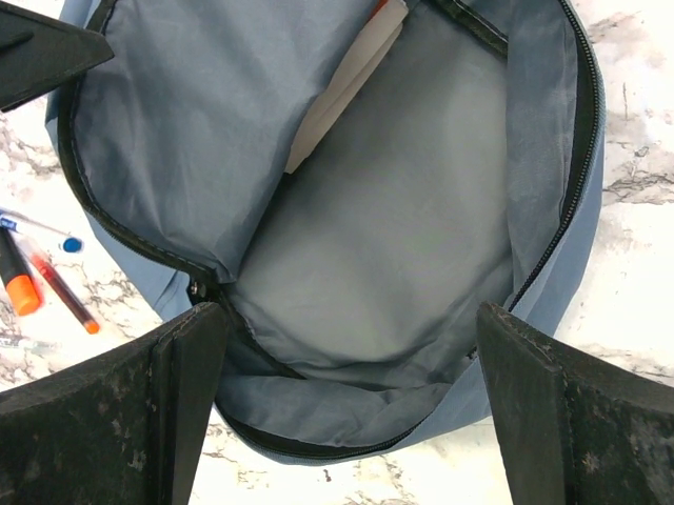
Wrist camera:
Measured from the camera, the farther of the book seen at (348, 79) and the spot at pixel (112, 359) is the book seen at (348, 79).
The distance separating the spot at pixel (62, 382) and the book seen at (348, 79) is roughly 254 mm.
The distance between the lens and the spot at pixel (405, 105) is 310 mm.
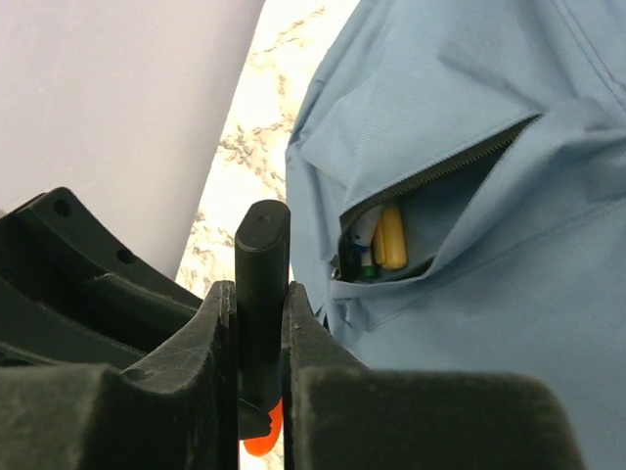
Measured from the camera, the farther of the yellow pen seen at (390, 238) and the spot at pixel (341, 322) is the spot at pixel (341, 322).
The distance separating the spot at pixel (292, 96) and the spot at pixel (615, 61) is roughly 393 mm.
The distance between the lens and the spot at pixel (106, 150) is 617 mm.
